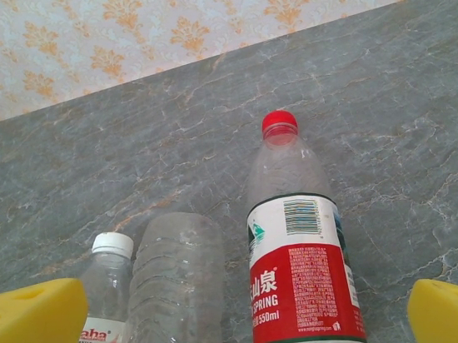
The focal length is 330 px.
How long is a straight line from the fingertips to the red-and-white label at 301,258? about 10.5cm
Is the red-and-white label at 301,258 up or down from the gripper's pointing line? down
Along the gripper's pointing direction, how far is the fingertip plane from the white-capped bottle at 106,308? about 9.2cm
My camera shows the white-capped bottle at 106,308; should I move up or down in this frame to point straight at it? down
